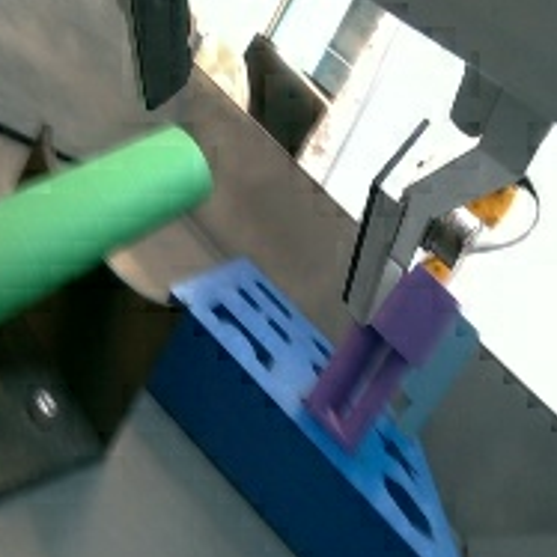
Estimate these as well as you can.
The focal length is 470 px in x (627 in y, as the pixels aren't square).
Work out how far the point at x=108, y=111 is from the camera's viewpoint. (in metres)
That's 0.549 m.
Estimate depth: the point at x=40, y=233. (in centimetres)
That's 18.8 cm.
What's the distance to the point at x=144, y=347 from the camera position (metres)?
Close to 0.215 m.
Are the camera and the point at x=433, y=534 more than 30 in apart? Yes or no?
No
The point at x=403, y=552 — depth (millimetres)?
Approximately 281 mm.
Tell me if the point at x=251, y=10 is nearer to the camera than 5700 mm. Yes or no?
Yes
